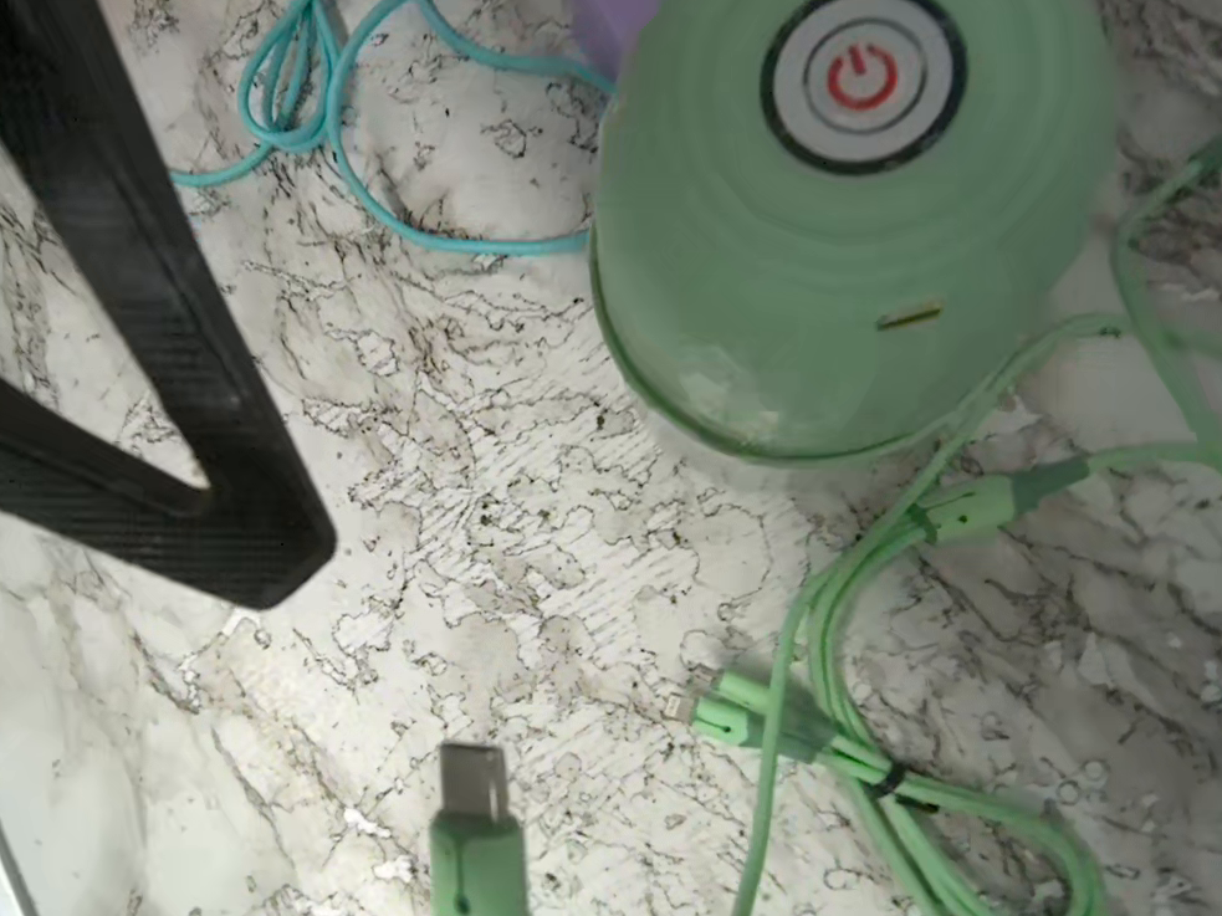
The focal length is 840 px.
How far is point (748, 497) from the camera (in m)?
0.236
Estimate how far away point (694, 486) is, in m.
0.240
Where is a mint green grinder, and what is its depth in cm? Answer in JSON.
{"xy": [863, 111], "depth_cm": 12.9}
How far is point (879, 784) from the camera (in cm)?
21.8
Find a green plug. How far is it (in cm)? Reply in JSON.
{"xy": [474, 835], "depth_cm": 8.1}
